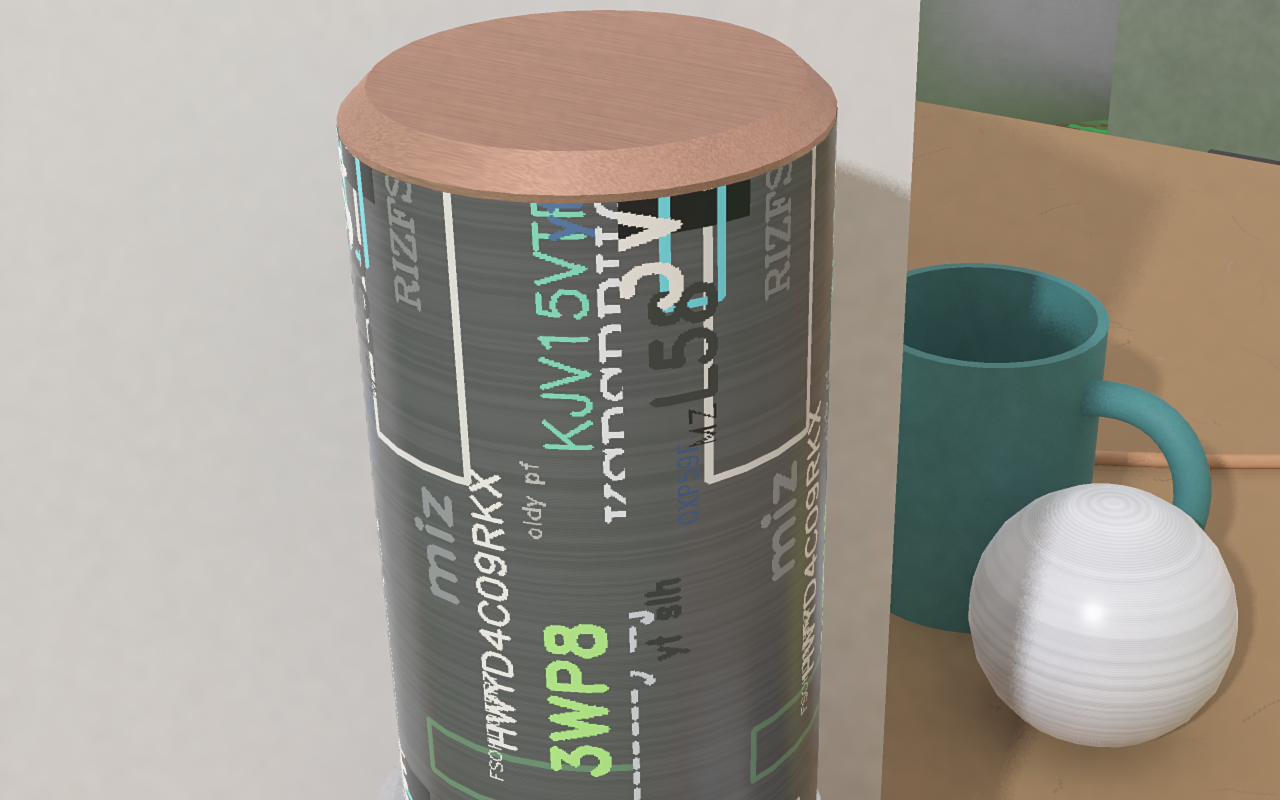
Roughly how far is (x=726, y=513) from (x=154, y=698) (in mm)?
140

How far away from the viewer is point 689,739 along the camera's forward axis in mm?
261

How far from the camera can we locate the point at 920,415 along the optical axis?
50.8 centimetres

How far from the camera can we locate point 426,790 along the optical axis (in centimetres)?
28.0

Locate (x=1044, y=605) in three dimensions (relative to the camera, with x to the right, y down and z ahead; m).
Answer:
(0.098, 0.050, 0.456)

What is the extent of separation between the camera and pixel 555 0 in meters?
0.323

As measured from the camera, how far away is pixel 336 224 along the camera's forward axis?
319 millimetres

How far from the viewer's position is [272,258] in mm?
316

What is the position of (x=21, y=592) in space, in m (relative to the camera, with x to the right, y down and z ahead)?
(-0.104, 0.032, 0.317)

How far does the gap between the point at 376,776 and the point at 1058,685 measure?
0.575 feet

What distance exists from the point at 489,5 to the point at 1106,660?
0.754 feet

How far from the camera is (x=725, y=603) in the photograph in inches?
9.99

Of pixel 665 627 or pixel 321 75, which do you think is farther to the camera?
pixel 321 75

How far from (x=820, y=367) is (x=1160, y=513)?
0.778 ft

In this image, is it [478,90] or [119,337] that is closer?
[478,90]

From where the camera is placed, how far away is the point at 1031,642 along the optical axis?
0.458 metres

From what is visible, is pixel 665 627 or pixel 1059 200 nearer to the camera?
pixel 665 627

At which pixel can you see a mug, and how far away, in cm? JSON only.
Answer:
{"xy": [1004, 422], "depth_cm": 50.1}
